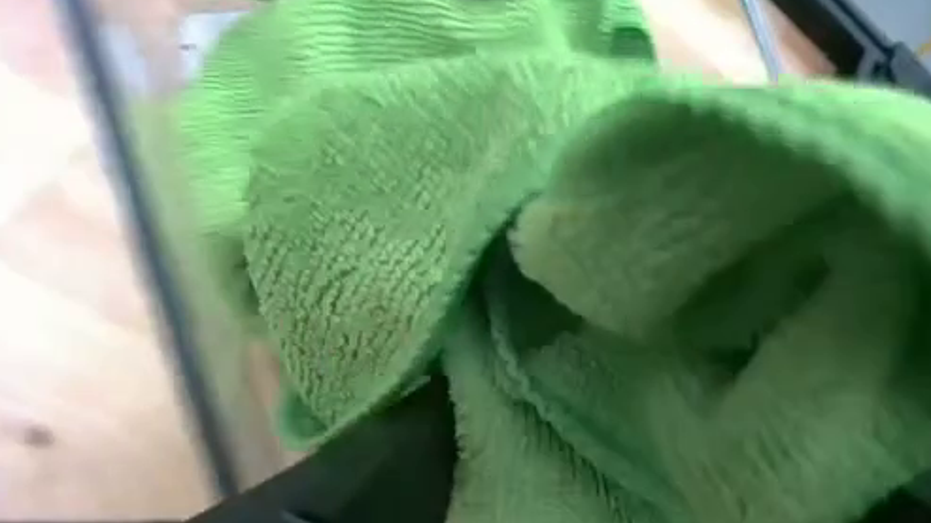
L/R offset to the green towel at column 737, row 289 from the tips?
Probably 0.010 m right.
